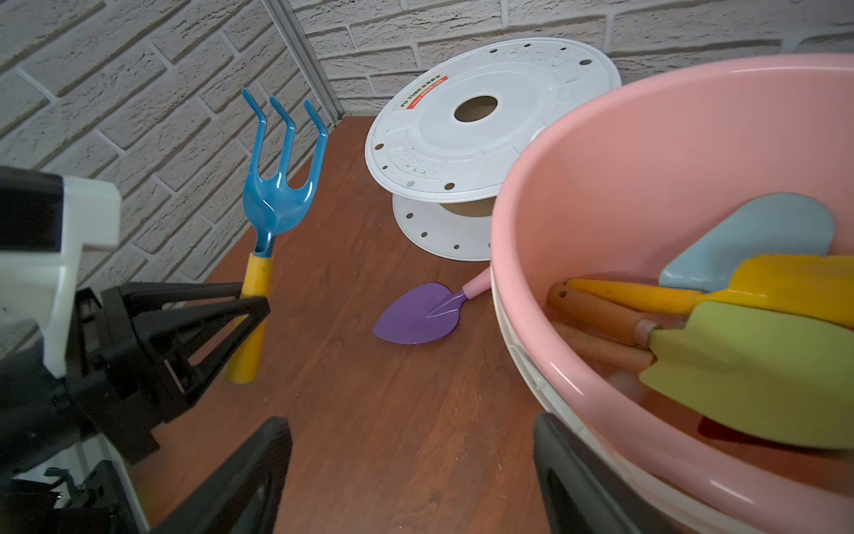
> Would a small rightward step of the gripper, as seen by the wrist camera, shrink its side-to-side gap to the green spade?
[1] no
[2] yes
2
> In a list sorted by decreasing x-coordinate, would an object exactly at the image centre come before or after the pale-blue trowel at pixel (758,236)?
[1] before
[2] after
2
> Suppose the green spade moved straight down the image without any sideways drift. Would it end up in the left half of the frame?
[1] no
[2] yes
1
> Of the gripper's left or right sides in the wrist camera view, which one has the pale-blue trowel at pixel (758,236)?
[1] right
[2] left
1
